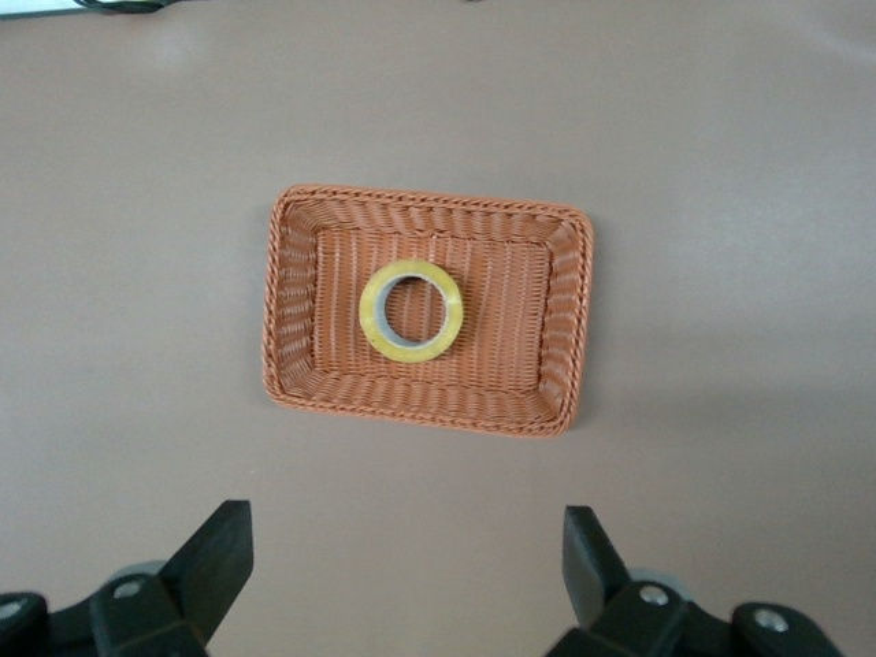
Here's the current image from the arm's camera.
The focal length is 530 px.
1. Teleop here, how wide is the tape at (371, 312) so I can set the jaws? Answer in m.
About 0.117 meters across.
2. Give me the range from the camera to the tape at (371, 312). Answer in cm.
Maybe 59.4 centimeters.
